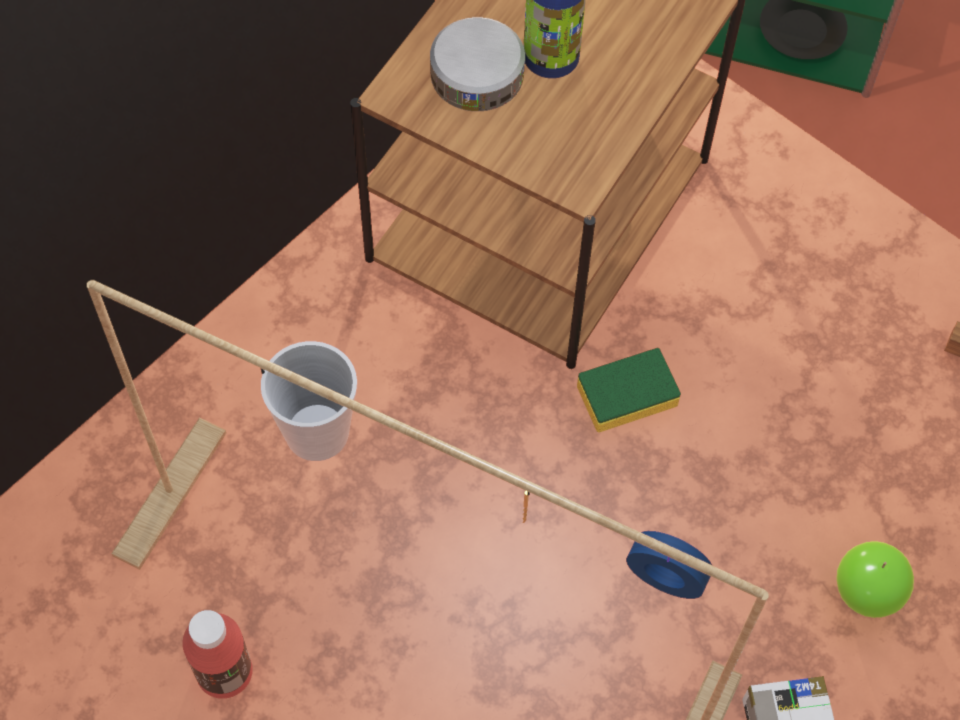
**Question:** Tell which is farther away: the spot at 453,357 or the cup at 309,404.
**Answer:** the spot at 453,357

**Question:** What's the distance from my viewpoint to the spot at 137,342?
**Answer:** 2.19m

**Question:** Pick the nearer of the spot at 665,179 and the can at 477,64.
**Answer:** the can at 477,64

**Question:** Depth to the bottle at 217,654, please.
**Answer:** 1.45m

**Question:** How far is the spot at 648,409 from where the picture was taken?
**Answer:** 1.65m

